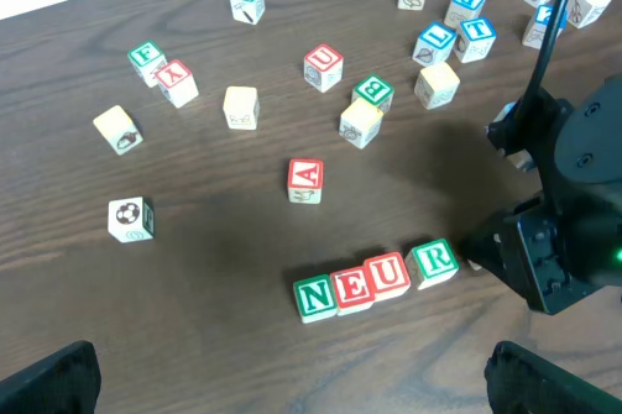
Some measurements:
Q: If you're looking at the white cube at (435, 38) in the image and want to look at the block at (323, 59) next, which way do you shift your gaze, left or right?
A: Left.
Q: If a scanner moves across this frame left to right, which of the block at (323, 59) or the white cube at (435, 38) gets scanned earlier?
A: The block.
